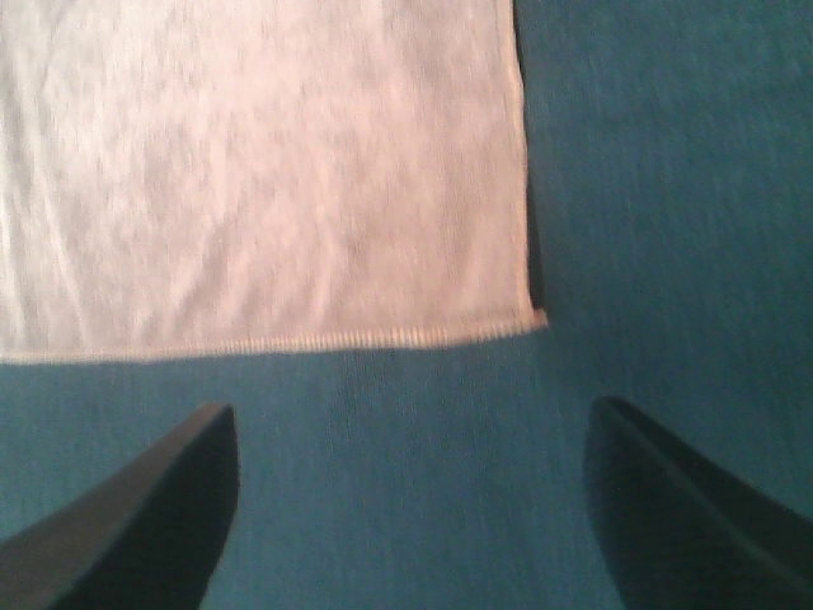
> Tell me the distance between the camera and the towel at pixel (x=254, y=165). No need to be exact. Answer in a sentence.
The camera is separated from the towel at pixel (x=254, y=165) by 27 centimetres.
> What would it take, sideways and vertically, for the arm to point at the towel at pixel (x=254, y=165)? No need to be exact. Answer in a sentence.
In its own frame, the gripper should go toward the towel at pixel (x=254, y=165) by 6 centimetres to the left and 2 centimetres up.
